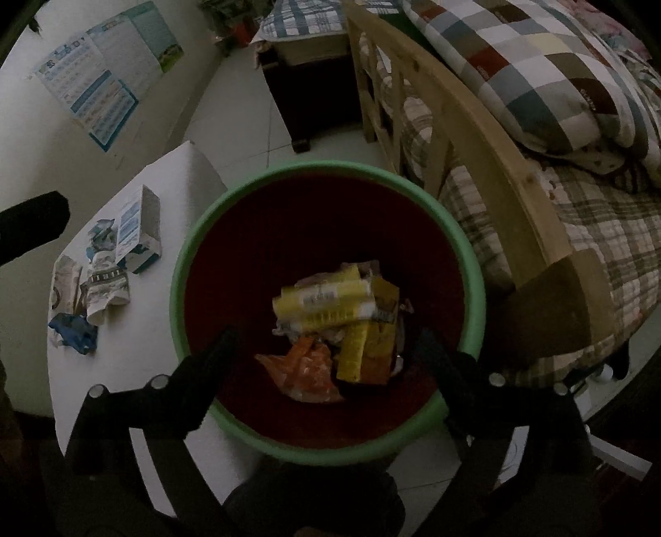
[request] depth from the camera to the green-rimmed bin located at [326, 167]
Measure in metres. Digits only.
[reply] 0.212
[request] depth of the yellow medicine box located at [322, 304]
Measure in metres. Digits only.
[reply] 0.283
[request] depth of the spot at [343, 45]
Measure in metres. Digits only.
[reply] 0.550
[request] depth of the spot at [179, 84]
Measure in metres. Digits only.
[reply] 1.141
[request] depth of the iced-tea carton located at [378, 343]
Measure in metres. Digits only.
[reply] 0.285
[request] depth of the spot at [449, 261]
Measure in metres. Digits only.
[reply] 0.176
